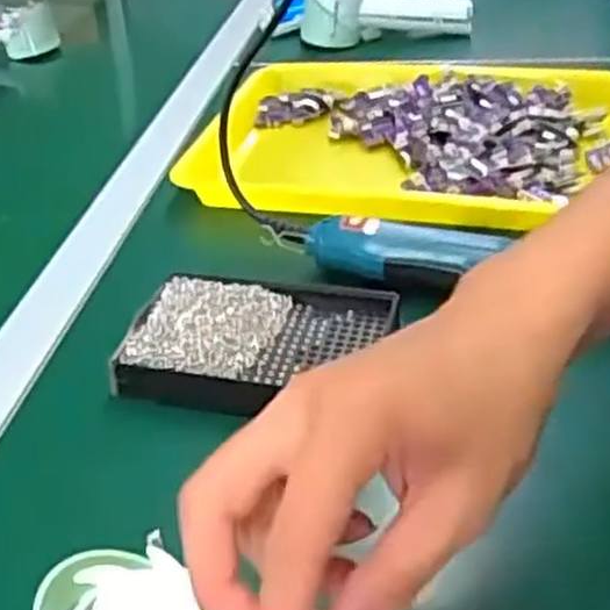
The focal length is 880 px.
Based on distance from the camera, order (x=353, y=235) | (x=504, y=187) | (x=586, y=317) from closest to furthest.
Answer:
(x=586, y=317)
(x=353, y=235)
(x=504, y=187)

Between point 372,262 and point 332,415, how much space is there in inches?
10.31

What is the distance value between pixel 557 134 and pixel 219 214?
26.3cm

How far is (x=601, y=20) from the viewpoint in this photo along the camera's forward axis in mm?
1167

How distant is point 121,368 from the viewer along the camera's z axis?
0.458 m

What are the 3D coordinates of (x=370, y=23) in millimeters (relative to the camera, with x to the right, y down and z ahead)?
(68, -292, 900)

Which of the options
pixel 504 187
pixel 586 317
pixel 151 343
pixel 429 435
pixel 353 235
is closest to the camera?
pixel 429 435

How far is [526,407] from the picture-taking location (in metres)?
0.300

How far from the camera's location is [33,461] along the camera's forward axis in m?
0.459

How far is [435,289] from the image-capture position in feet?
1.702

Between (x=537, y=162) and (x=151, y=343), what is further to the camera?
(x=537, y=162)

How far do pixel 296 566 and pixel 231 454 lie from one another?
3.9cm

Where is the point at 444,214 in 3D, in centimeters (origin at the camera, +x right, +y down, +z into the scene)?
(9.2, -6.0, 58.7)

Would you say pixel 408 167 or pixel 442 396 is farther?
pixel 408 167

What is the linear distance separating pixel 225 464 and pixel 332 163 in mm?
444

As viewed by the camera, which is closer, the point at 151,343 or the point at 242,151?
the point at 151,343

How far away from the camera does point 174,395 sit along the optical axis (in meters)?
0.454

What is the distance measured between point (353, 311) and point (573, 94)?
32.9 centimetres

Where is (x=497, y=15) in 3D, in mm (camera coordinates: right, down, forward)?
(262, -394, 1190)

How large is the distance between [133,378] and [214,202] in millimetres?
208

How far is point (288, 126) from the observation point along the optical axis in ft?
2.442

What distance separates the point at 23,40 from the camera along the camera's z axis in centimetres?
95.1

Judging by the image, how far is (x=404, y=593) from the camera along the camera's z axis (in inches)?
11.07
